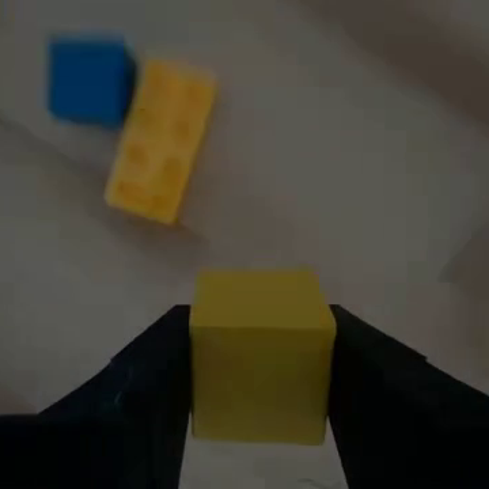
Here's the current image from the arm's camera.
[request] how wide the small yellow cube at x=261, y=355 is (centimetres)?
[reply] 2.8
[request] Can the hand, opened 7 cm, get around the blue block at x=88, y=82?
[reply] yes
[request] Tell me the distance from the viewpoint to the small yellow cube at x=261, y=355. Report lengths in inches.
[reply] 3.4
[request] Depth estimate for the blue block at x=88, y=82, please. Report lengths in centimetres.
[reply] 17.4
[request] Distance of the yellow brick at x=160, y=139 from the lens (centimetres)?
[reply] 18.5
